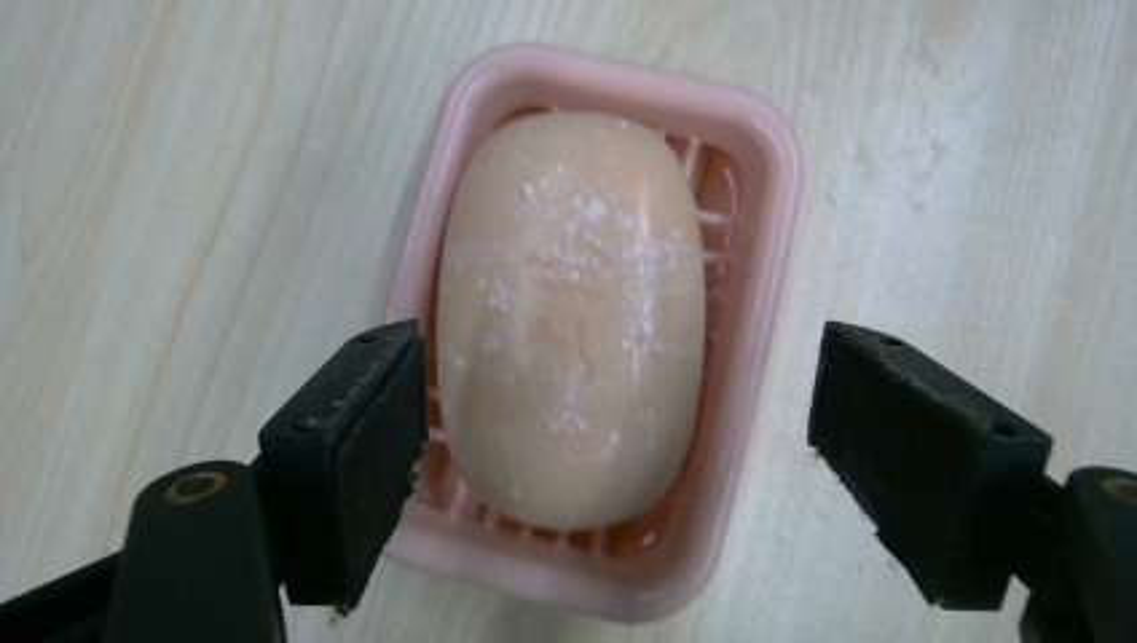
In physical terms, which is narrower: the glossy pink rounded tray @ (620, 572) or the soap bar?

the soap bar

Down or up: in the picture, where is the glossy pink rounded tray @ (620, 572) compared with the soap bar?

down

